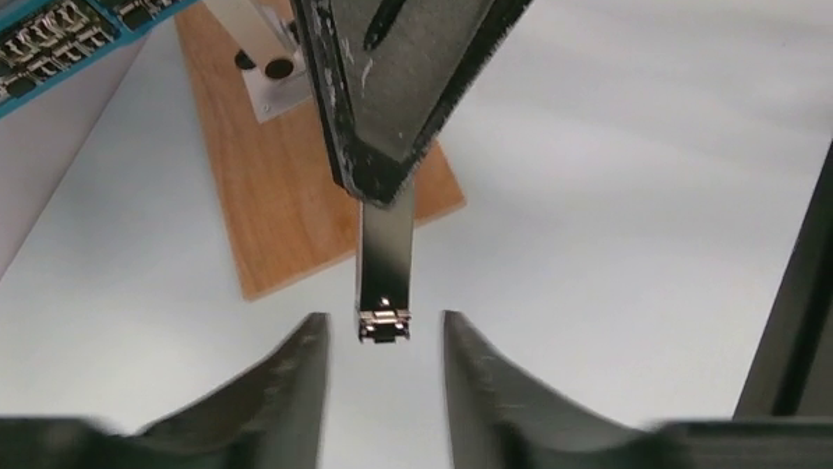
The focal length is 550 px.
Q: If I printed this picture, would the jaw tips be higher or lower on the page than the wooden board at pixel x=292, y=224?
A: lower
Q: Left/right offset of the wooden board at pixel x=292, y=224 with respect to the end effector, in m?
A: left 0.089 m
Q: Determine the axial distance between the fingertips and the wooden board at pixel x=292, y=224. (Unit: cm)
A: 26.8 cm
